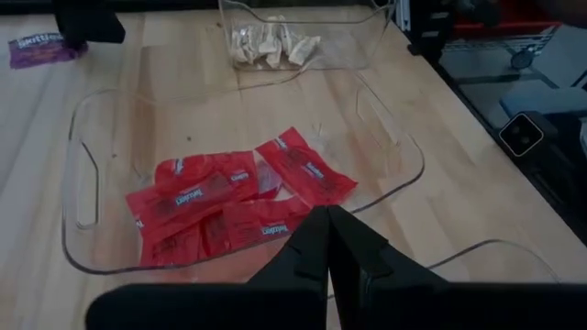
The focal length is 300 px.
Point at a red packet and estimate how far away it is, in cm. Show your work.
Location: (323, 187)
Edges: (271, 140), (341, 202)
Apparent span = √((341 − 271)² + (202 − 140)²) = 94 px
Actual span ≈ 10.8 cm
Depth = focal length × actual span ÷ apparent span = 300 × 10.8 ÷ 94 = 34.5 cm
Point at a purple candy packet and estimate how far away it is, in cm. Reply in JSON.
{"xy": [38, 49], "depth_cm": 42.4}
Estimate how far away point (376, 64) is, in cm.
49.7
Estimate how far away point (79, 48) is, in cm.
45.2
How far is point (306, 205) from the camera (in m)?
0.31
